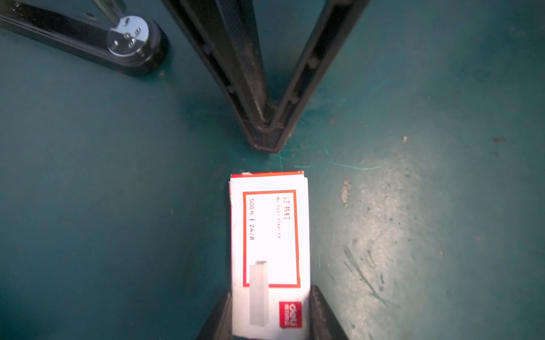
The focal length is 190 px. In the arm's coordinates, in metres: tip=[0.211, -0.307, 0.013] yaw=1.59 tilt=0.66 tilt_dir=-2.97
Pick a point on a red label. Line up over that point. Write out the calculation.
Red label: pixel (290, 308)
Going straight down, the gripper lands at: (267, 293)
Gap right in the image: about 0.011 m
Gap up in the image: about -0.003 m
Image right, in the arm's axes = (cos(yaw), sin(yaw)) = (cos(1.59), sin(1.59)) = (-0.019, 1.000)
Image up, in the arm's axes = (-sin(yaw), cos(yaw)) = (-1.000, -0.019)
Move = gap right * image right + gap up * image up = 0.011 * (-0.019, 1.000) + (-0.003) * (-1.000, -0.019) = (0.003, 0.011) m
New position = tip + move = (0.211, -0.307) + (0.003, 0.011) = (0.214, -0.296) m
Length of the move = sqrt(0.003^2 + 0.011^2) = 0.011 m
Lined up before moving (within 0.02 m)? 0.011 < 0.02, so yes
